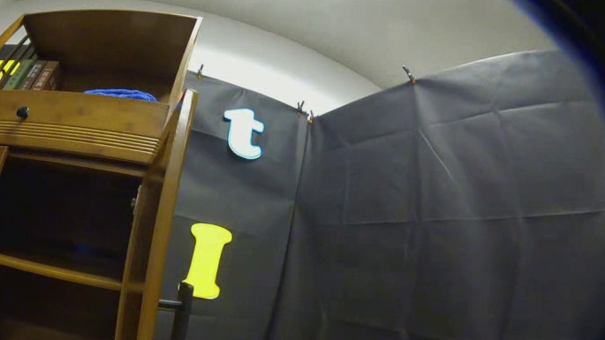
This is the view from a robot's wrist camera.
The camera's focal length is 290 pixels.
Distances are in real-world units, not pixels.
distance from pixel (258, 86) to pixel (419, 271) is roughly 1275 millimetres
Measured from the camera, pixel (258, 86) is 1510 millimetres away.
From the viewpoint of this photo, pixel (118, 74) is 829 millimetres away.
